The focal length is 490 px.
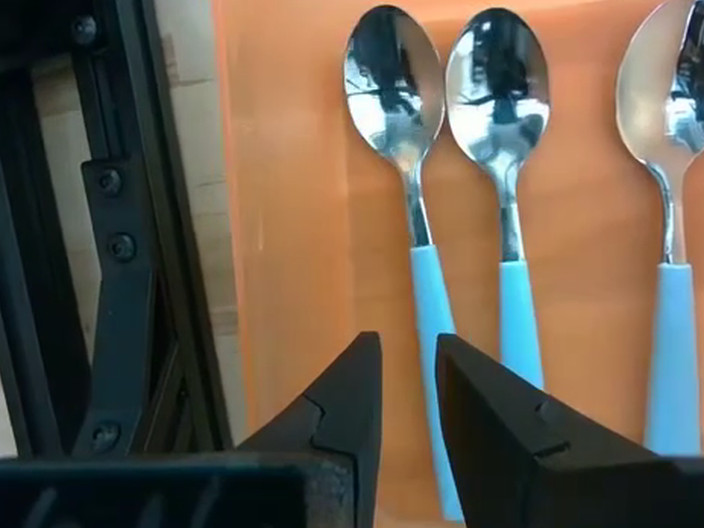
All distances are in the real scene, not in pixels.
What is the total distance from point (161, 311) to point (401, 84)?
10.3 centimetres

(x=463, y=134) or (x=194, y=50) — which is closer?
(x=463, y=134)

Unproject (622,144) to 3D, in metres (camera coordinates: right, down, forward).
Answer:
(0.079, -0.035, 0.141)

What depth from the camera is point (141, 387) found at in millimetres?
144

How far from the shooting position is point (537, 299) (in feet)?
0.502

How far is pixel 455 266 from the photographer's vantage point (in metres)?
0.156

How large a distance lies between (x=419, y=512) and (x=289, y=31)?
16.4cm

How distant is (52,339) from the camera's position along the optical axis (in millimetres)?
182

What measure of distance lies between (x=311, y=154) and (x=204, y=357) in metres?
0.082

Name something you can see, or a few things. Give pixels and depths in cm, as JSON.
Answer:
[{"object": "tray floor", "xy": [292, 170], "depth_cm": 14.6}]

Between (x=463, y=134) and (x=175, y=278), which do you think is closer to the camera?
(x=463, y=134)

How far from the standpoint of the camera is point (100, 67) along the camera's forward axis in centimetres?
15.5

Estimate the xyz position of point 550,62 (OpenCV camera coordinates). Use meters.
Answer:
(0.058, -0.059, 0.142)

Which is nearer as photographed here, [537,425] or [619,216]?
[537,425]

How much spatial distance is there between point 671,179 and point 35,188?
212 millimetres

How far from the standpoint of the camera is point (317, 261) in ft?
0.513

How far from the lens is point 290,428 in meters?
0.064

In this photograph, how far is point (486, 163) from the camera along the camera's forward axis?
0.470 feet
